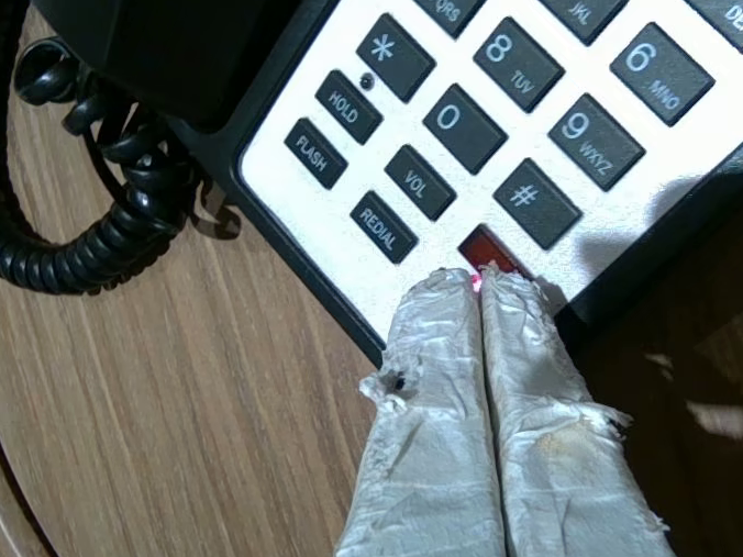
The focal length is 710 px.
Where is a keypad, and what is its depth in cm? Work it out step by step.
Position in the image: (511, 56)
Opposite edges: (490, 36), (545, 92)
Size in the image = √((545 − 490)² + (92 − 36)²) = 78 px
True size ≈ 1.5 cm
Depth = focal length × true size / size in the image = 710 × 1.5 / 78 = 13.7 cm
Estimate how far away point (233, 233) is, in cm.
20.4
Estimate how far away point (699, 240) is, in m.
0.130
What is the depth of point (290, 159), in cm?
16.1
